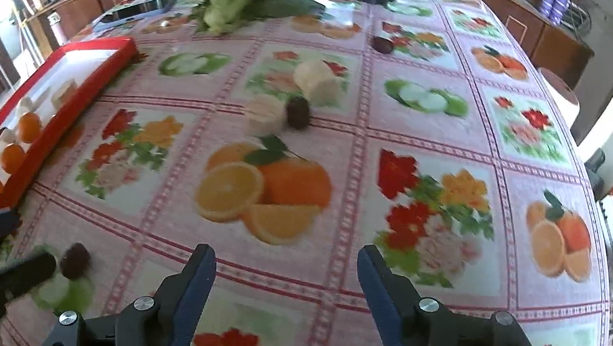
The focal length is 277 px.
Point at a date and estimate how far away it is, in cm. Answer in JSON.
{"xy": [298, 112], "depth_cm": 19.2}
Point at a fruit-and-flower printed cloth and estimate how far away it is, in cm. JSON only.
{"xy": [429, 192], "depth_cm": 16.7}
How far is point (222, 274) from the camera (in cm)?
14.5
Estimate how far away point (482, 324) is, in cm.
6.2
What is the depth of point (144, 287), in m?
0.140
